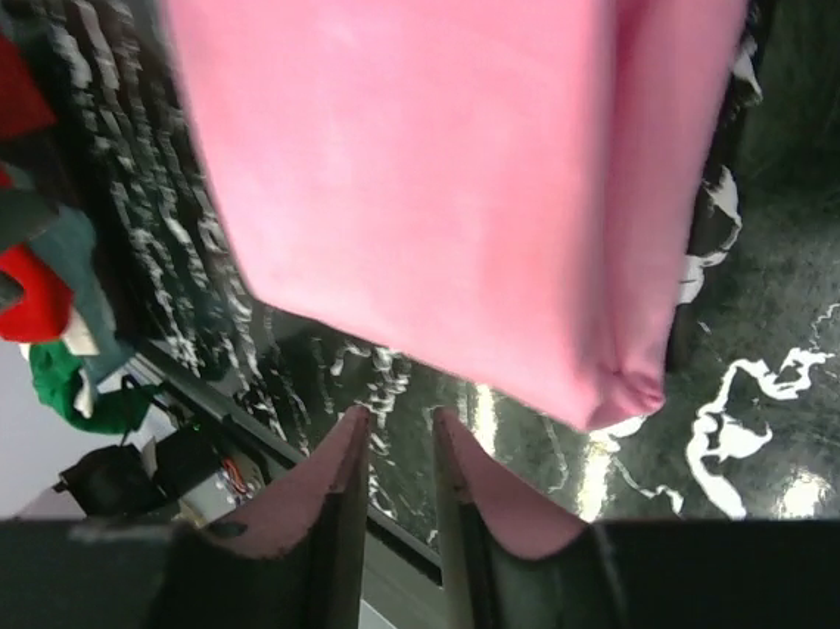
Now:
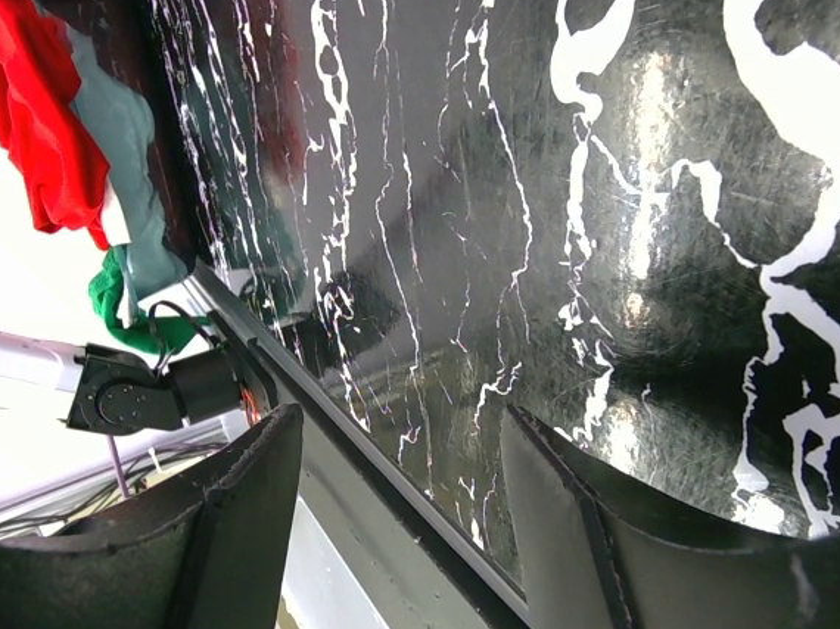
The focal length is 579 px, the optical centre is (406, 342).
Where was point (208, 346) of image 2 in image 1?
[171, 419]
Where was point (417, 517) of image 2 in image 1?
[438, 574]
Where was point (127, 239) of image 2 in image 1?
[94, 352]
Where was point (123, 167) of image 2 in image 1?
[77, 284]
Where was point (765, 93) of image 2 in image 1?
[703, 487]
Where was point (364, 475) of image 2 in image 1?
[382, 541]
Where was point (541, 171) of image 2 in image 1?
[575, 458]
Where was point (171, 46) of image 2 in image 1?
[131, 186]
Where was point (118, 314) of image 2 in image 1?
[76, 406]
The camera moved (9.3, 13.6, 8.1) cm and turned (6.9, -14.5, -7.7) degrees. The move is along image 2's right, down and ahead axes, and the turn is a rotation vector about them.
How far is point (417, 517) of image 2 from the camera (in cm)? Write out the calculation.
In image 1: (438, 574)
Lens distortion: small
Corrected for the turn = (438, 574) rotated by (-6.9, 14.5, 7.7) degrees = (556, 685)
Parallax in y = 685 - 517 = 168 px
Pixels from centre = 685 - 342 = 343 px
Depth = (focal length * move down - pixels from centre * move ahead) / parallax = (579 * 13.6 - 343 * 8.1) / 168 = (7874.4 - 2778.3) / 168 = 5096.1 / 168 = 30.3 cm
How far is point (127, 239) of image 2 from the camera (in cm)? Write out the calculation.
In image 1: (94, 352)
Lens distortion: small
Corrected for the turn = (94, 352) rotated by (-6.9, 14.5, 7.7) degrees = (259, 389)
Parallax in y = 389 - 239 = 150 px
Pixels from centre = 389 - 342 = 47 px
Depth = (focal length * move down - pixels from centre * move ahead) / parallax = (579 * 13.6 - 47 * 8.1) / 150 = (7874.4 - 380.7) / 150 = 7493.7 / 150 = 50.0 cm
